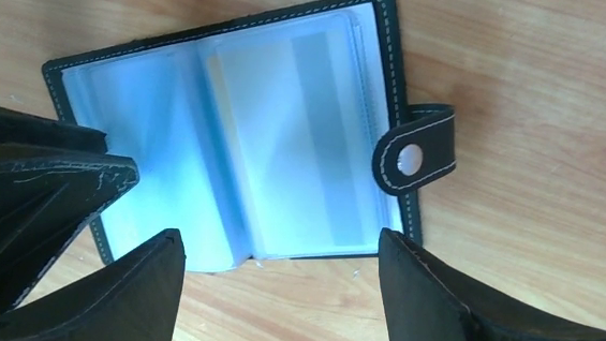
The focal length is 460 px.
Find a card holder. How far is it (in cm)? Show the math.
Pixel: (251, 107)
Opposite edges: (232, 21), (284, 257)
Size in the image = sqrt((284 - 232)^2 + (257 - 21)^2) = 242 px
True size: about 9.9 cm
Distance = focal length * true size / size in the image = 460 * 9.9 / 242 = 18.8 cm
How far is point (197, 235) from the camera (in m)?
0.207
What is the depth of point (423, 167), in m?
0.145
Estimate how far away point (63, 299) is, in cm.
9.0
